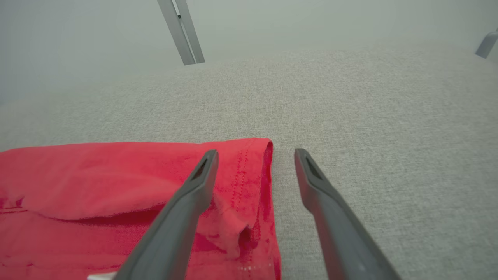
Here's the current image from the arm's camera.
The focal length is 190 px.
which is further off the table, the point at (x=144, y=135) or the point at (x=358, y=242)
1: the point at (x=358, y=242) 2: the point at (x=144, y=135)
1
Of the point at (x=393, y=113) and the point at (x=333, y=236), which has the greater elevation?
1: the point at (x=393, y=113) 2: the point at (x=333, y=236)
2
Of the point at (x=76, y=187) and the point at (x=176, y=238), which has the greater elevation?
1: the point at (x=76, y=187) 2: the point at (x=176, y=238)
2
